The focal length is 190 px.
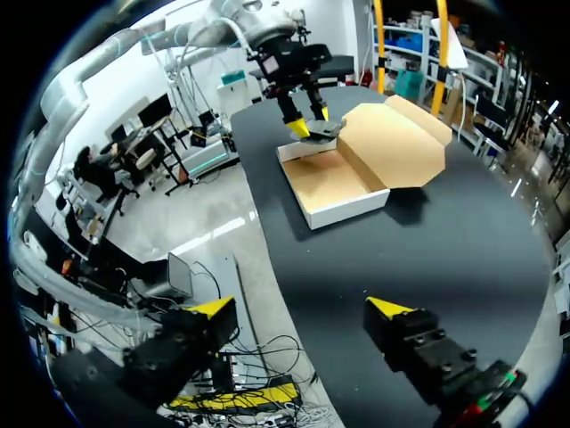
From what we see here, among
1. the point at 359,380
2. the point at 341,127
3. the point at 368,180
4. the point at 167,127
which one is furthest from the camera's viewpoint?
the point at 167,127

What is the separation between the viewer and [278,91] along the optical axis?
22.7 centimetres

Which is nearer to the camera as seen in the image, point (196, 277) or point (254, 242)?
point (196, 277)

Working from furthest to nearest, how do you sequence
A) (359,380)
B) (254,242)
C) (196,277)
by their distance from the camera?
(254,242) → (196,277) → (359,380)

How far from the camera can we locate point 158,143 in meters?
2.013

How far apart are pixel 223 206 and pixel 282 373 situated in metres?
1.262

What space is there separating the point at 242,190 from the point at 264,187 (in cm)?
121.6

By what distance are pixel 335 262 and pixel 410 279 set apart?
0.392 ft

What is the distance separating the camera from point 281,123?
0.534 meters

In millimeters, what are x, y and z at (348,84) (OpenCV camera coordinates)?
(976, -2776, 2703)

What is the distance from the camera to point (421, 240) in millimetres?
264

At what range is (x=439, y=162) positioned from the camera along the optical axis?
0.229 meters

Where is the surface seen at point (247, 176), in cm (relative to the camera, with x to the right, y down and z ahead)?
(-11.6, -11.8, 40.4)

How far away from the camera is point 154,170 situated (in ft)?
6.011

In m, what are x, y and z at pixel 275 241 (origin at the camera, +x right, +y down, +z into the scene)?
(-0.036, 0.020, 0.303)

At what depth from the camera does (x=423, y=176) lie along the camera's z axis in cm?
24.1

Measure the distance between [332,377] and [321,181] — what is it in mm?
333

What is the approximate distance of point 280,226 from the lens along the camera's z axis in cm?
31.6

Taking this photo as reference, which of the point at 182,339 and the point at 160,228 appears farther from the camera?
the point at 160,228

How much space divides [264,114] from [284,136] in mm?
229

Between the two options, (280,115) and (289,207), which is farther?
(280,115)

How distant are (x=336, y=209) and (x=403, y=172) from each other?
136 millimetres

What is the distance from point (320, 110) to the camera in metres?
0.298
